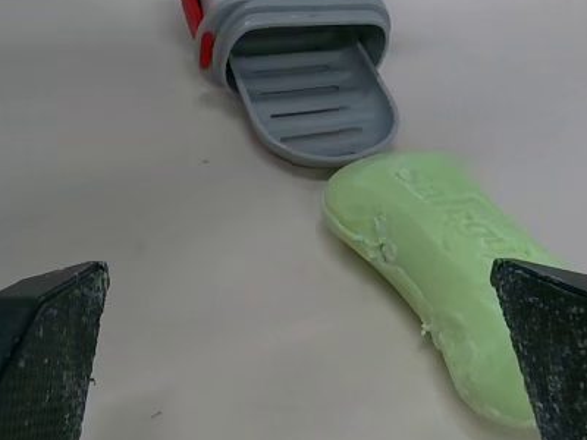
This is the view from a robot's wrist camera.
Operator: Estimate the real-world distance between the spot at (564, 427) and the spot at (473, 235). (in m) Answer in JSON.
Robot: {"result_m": 0.072}
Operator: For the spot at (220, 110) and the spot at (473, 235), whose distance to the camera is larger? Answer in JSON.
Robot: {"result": "spot at (220, 110)"}
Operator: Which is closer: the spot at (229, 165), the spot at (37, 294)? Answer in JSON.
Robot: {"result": "spot at (37, 294)"}
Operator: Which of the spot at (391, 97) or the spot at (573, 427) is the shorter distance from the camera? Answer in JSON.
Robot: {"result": "spot at (573, 427)"}
